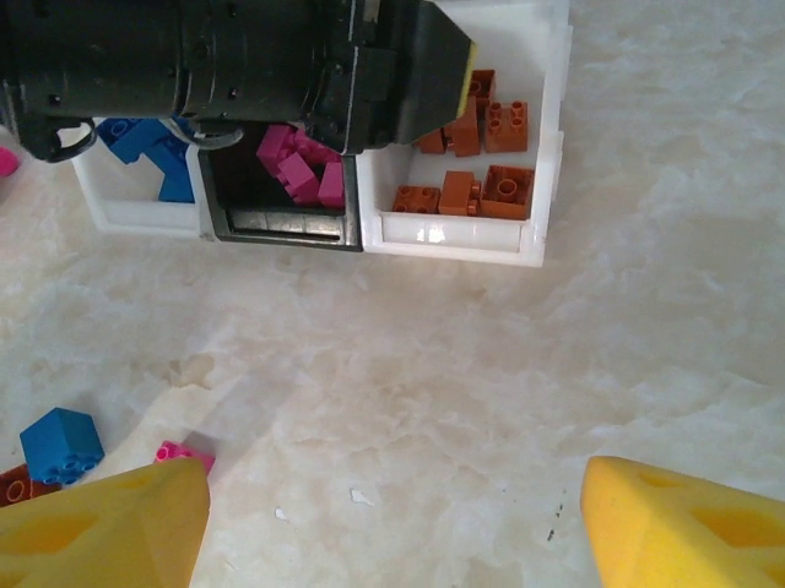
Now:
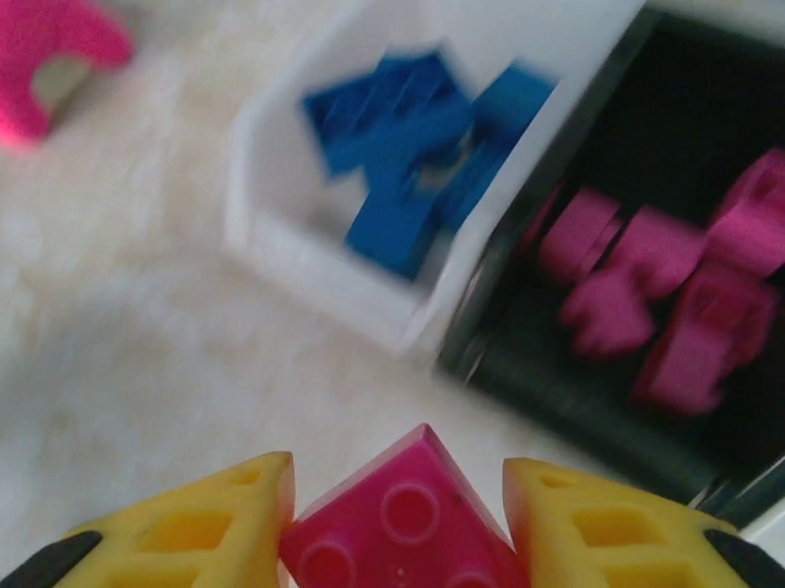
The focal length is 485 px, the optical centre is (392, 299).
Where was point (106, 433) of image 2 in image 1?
[66, 358]
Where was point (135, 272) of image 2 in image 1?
[58, 275]
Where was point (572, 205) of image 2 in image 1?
[267, 135]
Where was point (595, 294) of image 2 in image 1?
[284, 170]
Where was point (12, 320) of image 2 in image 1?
out of view
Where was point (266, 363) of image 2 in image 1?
[145, 286]
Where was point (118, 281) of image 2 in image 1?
[49, 284]
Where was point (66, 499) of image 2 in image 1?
[54, 398]
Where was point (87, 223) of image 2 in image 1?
[20, 263]
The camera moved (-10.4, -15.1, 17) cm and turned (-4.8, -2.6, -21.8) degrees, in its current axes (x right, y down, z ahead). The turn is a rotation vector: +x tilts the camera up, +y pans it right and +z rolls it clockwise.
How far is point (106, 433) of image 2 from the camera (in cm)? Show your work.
Same point in image 1: (66, 358)
Lens distortion: small
Corrected for the turn = (66, 358) rotated by (4.8, 2.6, 21.8) degrees = (104, 199)
Parallax in y = 199 − 433 = -234 px
Pixels from centre = 199 − 299 = -100 px
Depth = (focal length × move down − pixels from centre × move ahead) ÷ parallax = (485 × (-15.1) − (-100) × 17) ÷ (-234) = (-7323.5 − (-1700)) ÷ (-234) = -5623.5 ÷ (-234) = 24.0 cm
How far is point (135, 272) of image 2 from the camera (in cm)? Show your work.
Same point in image 1: (58, 275)
Lens distortion: small
Corrected for the turn = (58, 275) rotated by (4.8, 2.6, 21.8) degrees = (123, 119)
Parallax in y = 119 − 272 = -153 px
Pixels from centre = 119 − 299 = -180 px
Depth = (focal length × move down − pixels from centre × move ahead) ÷ parallax = (485 × (-15.1) − (-180) × 17) ÷ (-153) = (-7323.5 − (-3060)) ÷ (-153) = -4263.5 ÷ (-153) = 27.9 cm
